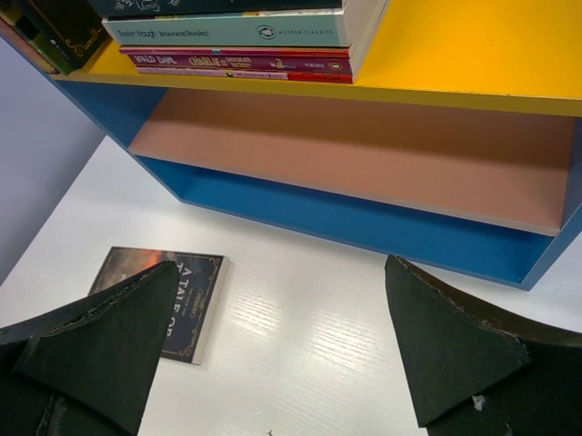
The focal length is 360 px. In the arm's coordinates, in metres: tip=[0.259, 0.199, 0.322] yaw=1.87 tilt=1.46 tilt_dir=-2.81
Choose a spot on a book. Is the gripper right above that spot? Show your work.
Book: at (203, 272)
Spot straight below the gripper: (373, 382)
Offset right in the image: about -0.211 m
Offset up in the image: about 0.148 m
Image right, in the arm's axes = (cos(yaw), sin(yaw)) = (cos(1.87), sin(1.87)) = (-0.295, 0.956)
Image up, in the arm's axes = (-sin(yaw), cos(yaw)) = (-0.956, -0.295)
Move = offset right * image right + offset up * image up = -0.211 * (-0.295, 0.956) + 0.148 * (-0.956, -0.295) = (-0.079, -0.245) m
Goal = tip + move = (0.259, 0.199) + (-0.079, -0.245) = (0.180, -0.046) m
Length of the move = sqrt((-0.079)^2 + (-0.245)^2) = 0.257 m
Lined up (within 0.02 m)? 0.257 >= 0.02, so no
